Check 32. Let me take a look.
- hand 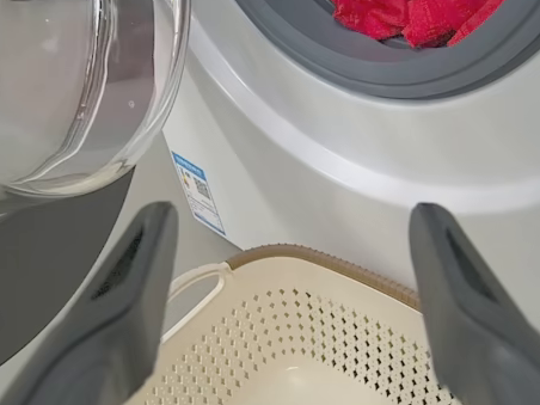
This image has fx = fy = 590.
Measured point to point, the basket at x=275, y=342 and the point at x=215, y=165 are 18.3 centimetres apart.
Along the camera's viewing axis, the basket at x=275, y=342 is 57.1 centimetres out.
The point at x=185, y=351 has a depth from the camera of 50.6 centimetres.
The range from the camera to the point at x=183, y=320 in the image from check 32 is 49.4 centimetres.
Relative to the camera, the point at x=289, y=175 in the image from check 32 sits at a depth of 50.1 centimetres.
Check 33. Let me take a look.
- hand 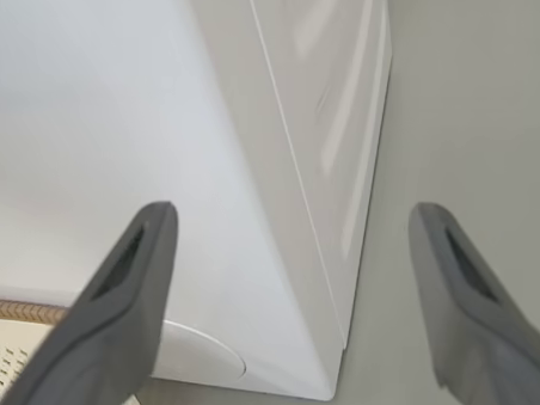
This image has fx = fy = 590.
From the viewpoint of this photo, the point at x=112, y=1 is 18.5 centimetres away.
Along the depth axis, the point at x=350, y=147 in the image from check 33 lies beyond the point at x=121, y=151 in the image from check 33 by 16.8 centimetres.
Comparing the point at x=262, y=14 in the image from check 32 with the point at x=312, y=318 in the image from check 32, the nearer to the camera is the point at x=262, y=14 in the image from check 32.
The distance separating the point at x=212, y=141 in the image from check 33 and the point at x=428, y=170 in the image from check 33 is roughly 34.2 centimetres.
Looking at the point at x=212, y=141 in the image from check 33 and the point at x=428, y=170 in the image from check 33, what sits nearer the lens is the point at x=212, y=141 in the image from check 33.
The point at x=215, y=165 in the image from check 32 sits 60.6 centimetres from the camera.
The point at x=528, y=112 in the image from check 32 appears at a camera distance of 31.2 centimetres.
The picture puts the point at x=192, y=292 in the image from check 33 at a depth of 33.6 centimetres.
